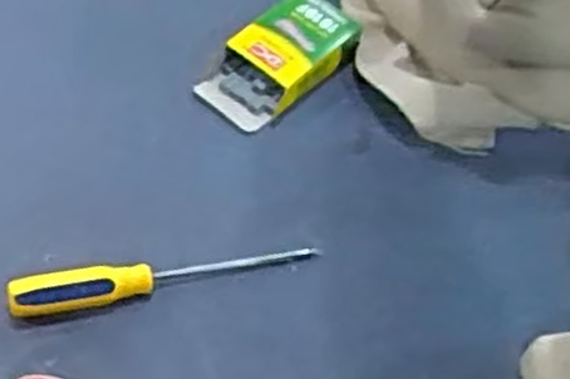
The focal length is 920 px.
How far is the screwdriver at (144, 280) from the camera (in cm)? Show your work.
Edges: (6, 301), (320, 250)
Actual size across the line of sight ≈ 25.0 cm
Size in pixels = sqrt((320 - 6)^2 + (301 - 250)^2) = 318 px
Depth = focal length * actual size / size in pixels = 920 * 25.0 / 318 = 72.3 cm
